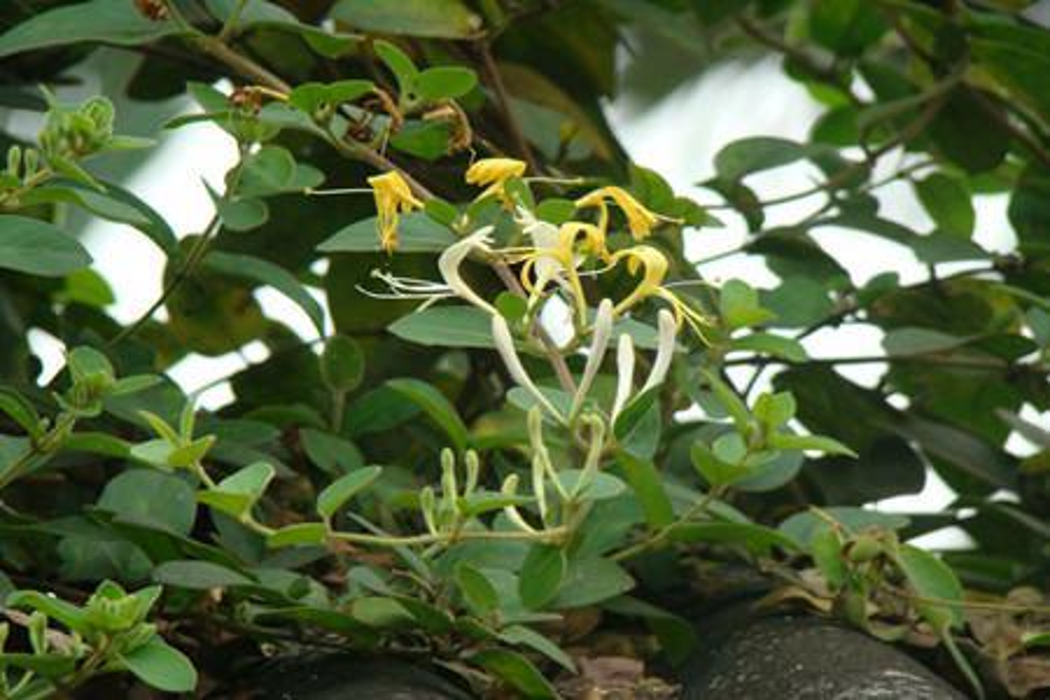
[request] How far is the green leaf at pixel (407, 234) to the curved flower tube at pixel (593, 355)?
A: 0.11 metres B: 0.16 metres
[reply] A
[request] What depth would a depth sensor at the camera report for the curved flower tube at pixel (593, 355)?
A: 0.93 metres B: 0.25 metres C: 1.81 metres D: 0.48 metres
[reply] A
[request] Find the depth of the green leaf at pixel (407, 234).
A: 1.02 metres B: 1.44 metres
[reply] A
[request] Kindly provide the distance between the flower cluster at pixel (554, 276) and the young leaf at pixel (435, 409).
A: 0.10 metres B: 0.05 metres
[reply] A
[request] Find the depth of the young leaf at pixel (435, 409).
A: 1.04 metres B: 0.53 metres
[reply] A
